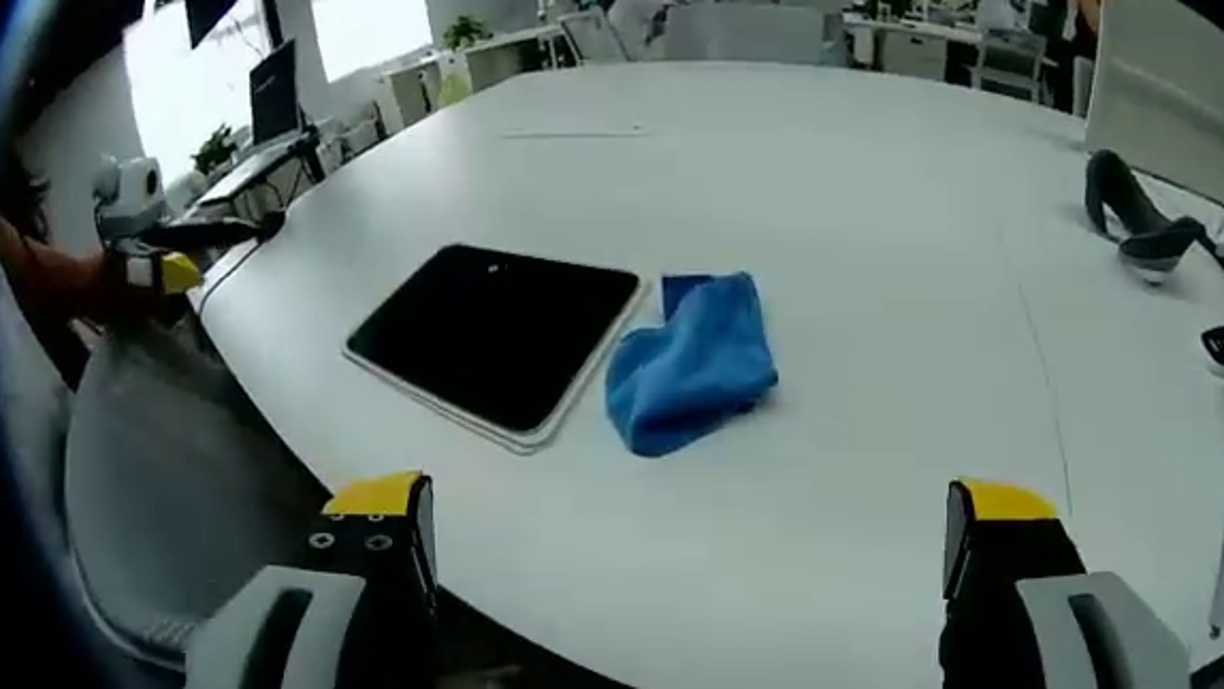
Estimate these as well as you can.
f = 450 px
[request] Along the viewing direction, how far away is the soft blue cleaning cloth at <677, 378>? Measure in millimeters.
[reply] 239 millimeters.
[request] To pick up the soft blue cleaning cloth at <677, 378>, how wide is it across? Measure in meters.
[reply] 0.098 meters.
